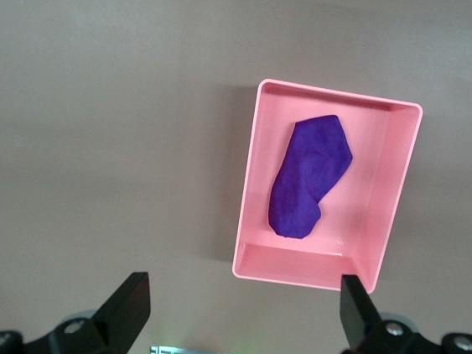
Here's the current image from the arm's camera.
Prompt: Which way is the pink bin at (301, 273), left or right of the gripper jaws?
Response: right

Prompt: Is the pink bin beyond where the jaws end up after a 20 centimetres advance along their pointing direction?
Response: Yes.

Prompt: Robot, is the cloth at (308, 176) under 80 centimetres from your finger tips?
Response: Yes.

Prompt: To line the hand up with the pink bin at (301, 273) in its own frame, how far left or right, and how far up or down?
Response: 6.9 centimetres right, 17.8 centimetres down.

